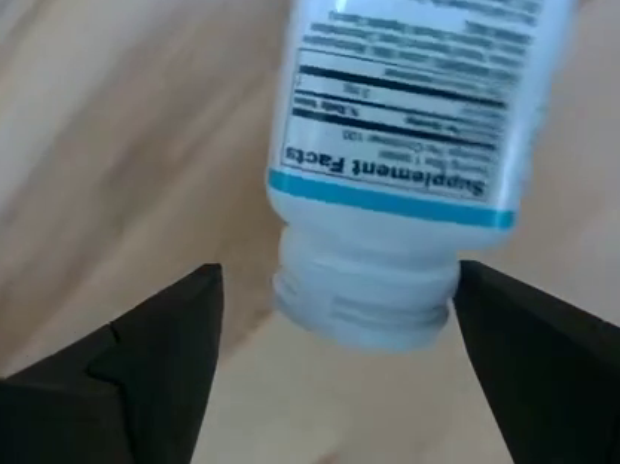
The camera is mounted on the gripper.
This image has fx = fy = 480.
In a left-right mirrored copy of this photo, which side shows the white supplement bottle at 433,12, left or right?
left
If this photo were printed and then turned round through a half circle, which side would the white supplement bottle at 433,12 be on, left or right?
left
